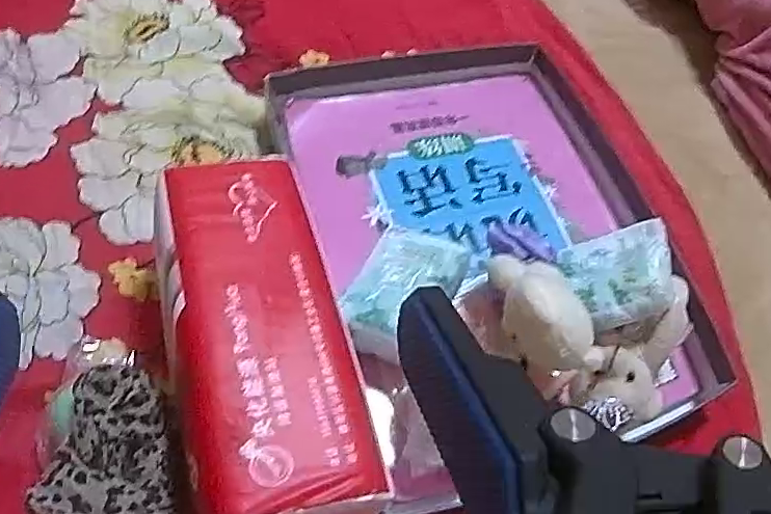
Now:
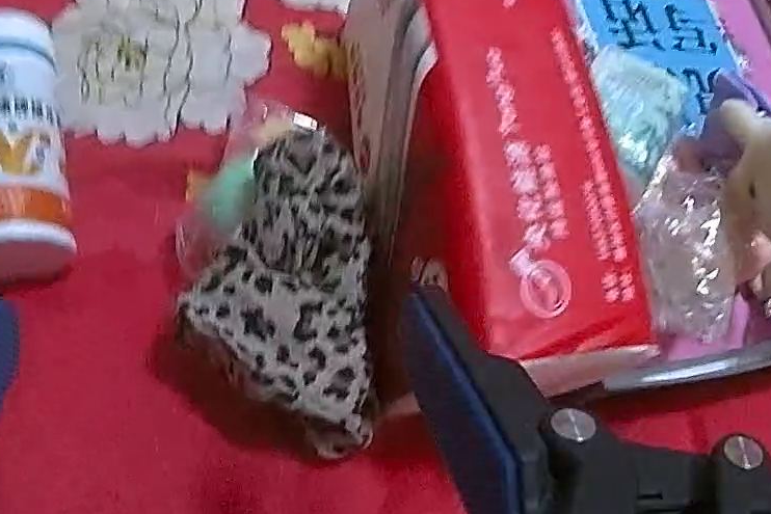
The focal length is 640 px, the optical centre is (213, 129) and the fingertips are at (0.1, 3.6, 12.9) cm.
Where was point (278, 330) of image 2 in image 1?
[94, 508]
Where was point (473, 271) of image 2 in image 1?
[212, 461]
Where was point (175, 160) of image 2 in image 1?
[30, 386]
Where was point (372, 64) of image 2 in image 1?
[162, 298]
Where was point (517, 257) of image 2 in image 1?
[246, 446]
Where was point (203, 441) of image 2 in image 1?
out of view
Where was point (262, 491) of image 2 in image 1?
out of view
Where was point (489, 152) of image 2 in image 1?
[225, 369]
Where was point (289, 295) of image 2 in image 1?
[98, 483]
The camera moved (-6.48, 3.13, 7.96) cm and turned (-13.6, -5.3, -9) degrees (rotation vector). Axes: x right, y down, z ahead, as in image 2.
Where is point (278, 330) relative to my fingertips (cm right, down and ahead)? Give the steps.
Same point in image 1: (94, 508)
Lens distortion: too large to triangulate
Estimated depth: about 17.9 cm
Right of the camera: about 1.9 cm
Down from the camera: about 5.9 cm
From the fingertips = (right, down, depth) - fingertips = (1.9, 5.9, 17.9) - (0.1, 3.6, 12.9) = (1.8, 2.3, 5.0) cm
If I closed now, would that point be between the fingertips? no
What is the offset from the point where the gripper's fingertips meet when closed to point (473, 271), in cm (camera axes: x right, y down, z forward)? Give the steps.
Same point in image 1: (212, 461)
Lens distortion: too large to triangulate
Estimated depth: about 15.9 cm
Right of the camera: about 7.0 cm
Down from the camera: about 3.8 cm
From the fingertips = (right, down, depth) - fingertips = (7.0, 3.8, 15.9) - (0.1, 3.6, 12.9) = (6.9, 0.2, 3.0) cm
If I closed now, would that point be between the fingertips? no
